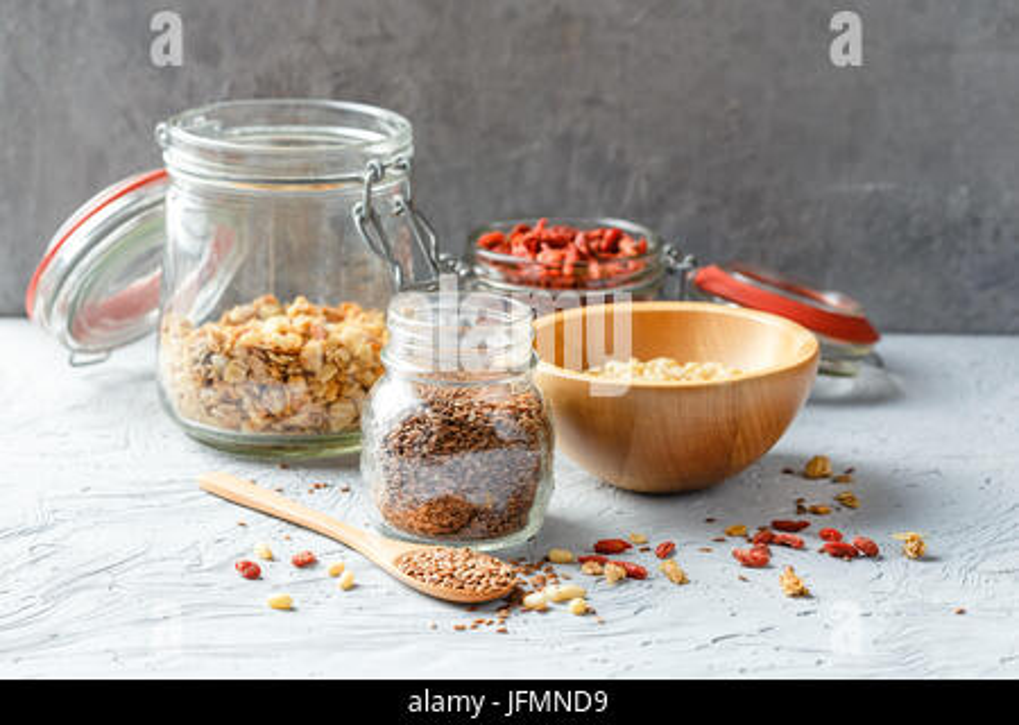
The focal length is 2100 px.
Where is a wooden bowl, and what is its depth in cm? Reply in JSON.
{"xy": [671, 411], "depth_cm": 86.0}
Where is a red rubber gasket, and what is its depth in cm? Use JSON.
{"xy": [789, 306], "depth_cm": 102.1}
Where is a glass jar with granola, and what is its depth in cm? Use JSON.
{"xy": [250, 268], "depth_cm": 95.4}
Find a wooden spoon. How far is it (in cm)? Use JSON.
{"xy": [381, 547], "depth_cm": 83.5}
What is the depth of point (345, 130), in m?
0.988
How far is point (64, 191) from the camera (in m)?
1.109
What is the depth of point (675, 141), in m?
1.092
